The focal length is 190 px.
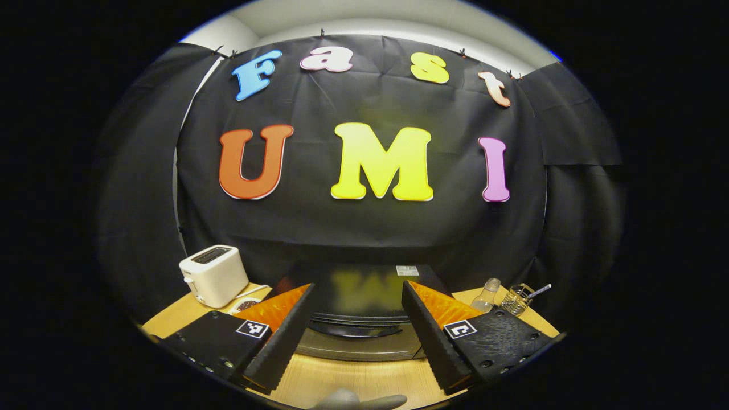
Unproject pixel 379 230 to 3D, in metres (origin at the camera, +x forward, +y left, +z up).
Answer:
(0.552, -0.054, -0.078)

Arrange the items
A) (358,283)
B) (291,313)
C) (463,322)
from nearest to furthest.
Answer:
(463,322)
(291,313)
(358,283)

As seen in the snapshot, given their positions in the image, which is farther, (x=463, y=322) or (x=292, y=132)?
(x=292, y=132)

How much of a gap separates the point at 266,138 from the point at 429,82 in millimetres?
685

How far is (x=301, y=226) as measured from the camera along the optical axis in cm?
54.0

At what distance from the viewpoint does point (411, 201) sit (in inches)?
21.84

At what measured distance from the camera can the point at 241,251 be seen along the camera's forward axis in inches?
20.66

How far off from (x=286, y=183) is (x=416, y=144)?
0.446m

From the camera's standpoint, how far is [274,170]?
0.528m

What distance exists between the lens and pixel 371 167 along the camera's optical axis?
551 millimetres

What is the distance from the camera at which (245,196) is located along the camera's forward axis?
519 mm

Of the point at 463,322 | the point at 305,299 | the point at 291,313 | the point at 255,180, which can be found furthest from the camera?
the point at 255,180

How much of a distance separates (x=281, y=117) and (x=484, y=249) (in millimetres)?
931

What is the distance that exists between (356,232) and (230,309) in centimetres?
47.0

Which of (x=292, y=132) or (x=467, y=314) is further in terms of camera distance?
(x=292, y=132)

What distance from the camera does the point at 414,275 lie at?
1.062ft

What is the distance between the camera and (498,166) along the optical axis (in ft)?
1.768

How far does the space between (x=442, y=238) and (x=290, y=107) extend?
74.3 cm

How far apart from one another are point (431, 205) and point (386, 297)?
1.290 feet

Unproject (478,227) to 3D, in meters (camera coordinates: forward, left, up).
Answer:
(0.562, -0.422, -0.078)

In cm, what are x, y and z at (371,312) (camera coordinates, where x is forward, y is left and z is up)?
(21.5, -1.3, -16.5)

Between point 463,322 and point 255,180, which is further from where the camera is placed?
point 255,180

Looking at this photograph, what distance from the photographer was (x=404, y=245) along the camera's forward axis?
0.555m
